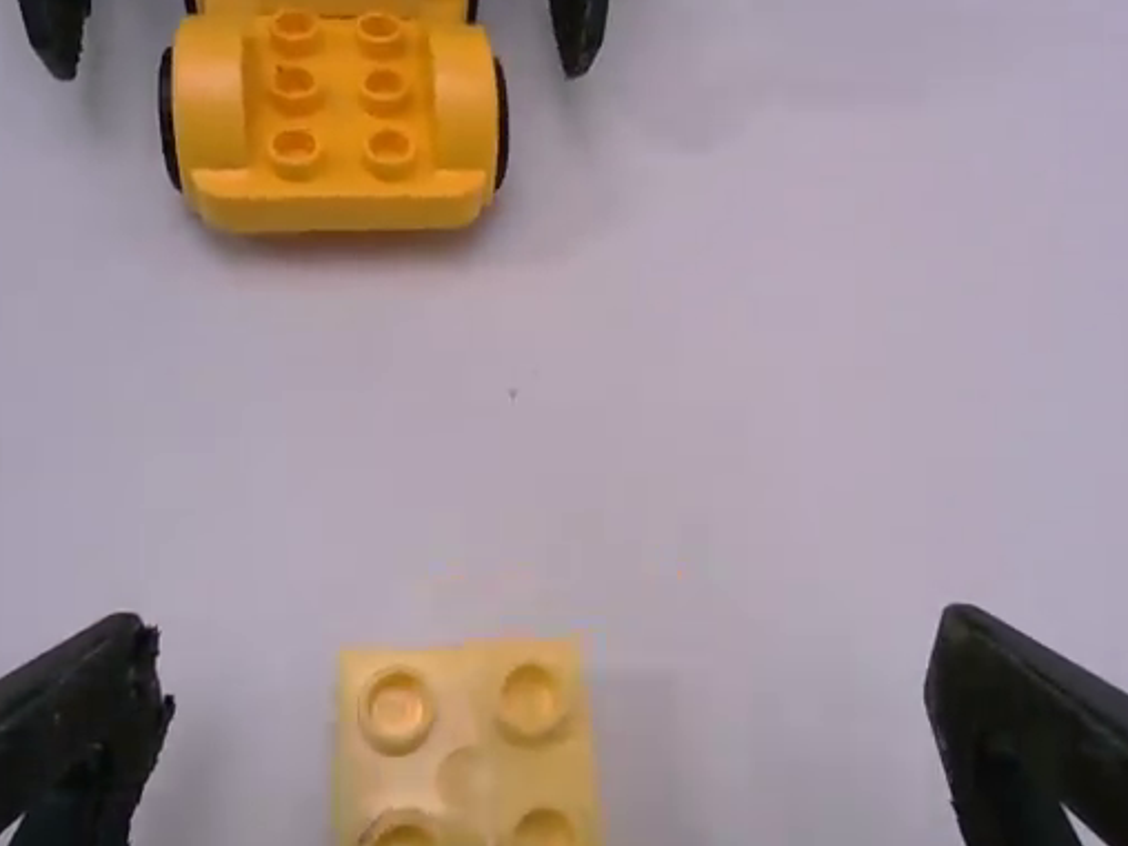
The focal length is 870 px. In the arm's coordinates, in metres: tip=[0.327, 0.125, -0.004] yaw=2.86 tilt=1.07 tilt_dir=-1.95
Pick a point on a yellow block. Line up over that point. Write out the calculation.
Yellow block: at (465, 698)
Where the gripper would land: (522, 694)
Error right in the picture ≈ -0.007 m
Error up in the picture ≈ -0.001 m
Picture right, in the arm's axes = (cos(yaw), sin(yaw)) = (cos(2.86), sin(2.86)) = (-0.961, 0.278)
Picture up, in the arm's axes = (-sin(yaw), cos(yaw)) = (-0.278, -0.961)
Move = error right × picture right + error up × picture up = -0.007 × (-0.961, 0.278) + (-0.001) × (-0.278, -0.961) = (0.007, -0.001) m
New position = tip + move = (0.327, 0.125) + (0.007, -0.001) = (0.334, 0.124) m
Distance to move = √(0.007² + (-0.001)²) = 0.007 m
Lined up already (within 0.02 m)? 0.007 < 0.02, so yes
